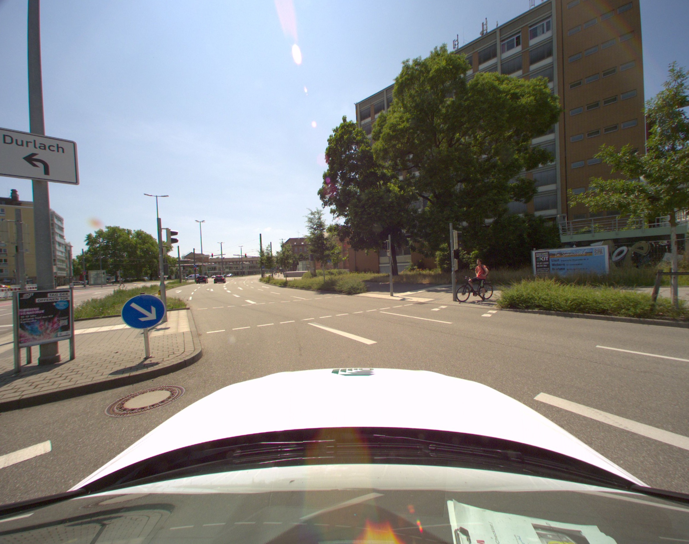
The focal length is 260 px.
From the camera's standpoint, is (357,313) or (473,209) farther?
(473,209)

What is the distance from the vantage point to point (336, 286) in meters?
18.8

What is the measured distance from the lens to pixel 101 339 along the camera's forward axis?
21.5 ft

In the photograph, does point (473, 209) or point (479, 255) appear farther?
point (479, 255)

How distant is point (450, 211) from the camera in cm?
2034

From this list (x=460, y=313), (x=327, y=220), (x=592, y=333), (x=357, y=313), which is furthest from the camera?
(x=327, y=220)

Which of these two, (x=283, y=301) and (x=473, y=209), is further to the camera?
(x=473, y=209)

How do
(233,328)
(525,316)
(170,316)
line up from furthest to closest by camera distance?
(525,316)
(233,328)
(170,316)

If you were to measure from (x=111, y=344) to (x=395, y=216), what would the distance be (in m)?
18.2

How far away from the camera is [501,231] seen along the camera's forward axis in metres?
19.2

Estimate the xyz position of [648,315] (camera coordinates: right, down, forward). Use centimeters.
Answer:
(771, 115, 664)

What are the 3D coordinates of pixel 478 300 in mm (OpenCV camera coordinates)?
(5714, 1292, 11423)

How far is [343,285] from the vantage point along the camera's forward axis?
1846 cm

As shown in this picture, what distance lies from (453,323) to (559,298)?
3.69 m

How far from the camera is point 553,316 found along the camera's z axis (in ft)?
25.1

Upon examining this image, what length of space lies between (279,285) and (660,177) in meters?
31.2

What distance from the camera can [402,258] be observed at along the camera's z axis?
39.0 meters

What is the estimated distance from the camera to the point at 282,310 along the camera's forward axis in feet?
36.1

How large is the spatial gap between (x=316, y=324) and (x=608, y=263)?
16143mm

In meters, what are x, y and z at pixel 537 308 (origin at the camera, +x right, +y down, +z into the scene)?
(6.21, 1.24, 8.52)

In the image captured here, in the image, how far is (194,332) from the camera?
6.46 m

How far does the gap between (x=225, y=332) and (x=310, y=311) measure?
370cm

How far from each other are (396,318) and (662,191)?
7.30 meters
